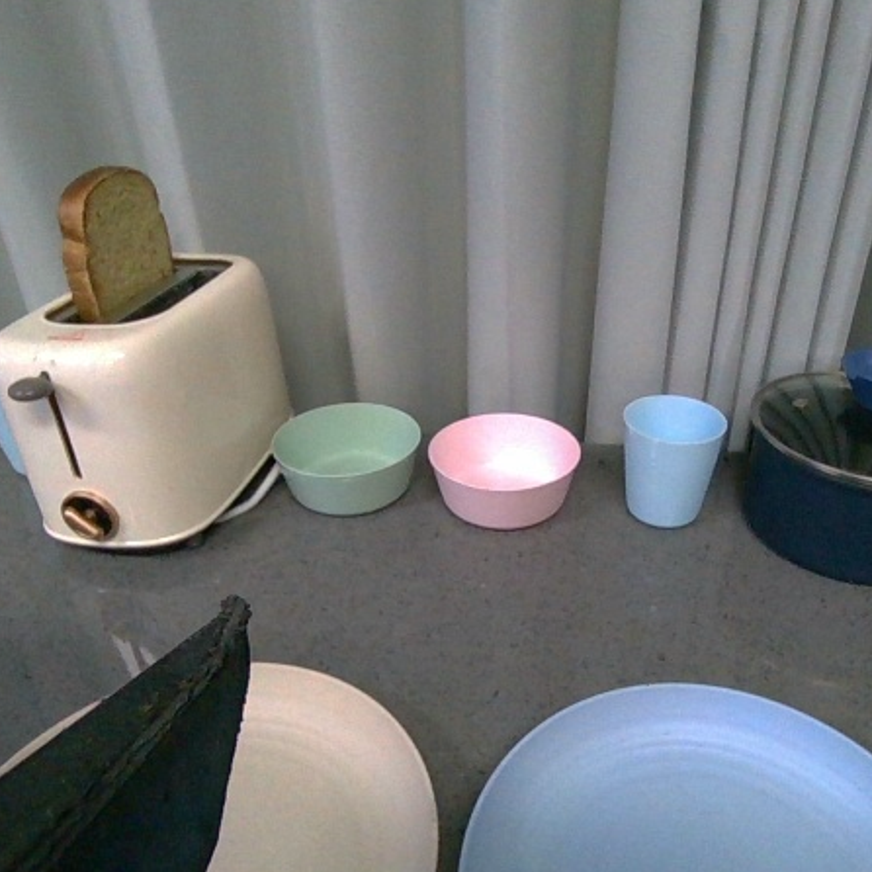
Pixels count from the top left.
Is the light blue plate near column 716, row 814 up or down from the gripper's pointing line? down
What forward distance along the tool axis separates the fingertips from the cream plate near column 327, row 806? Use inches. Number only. 6.5
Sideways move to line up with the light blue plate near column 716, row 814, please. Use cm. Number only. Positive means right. +9.7
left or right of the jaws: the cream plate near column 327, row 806 left
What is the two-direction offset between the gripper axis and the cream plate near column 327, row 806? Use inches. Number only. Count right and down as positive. (-3.6, +10.3)
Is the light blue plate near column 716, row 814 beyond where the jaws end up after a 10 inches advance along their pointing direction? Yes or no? no
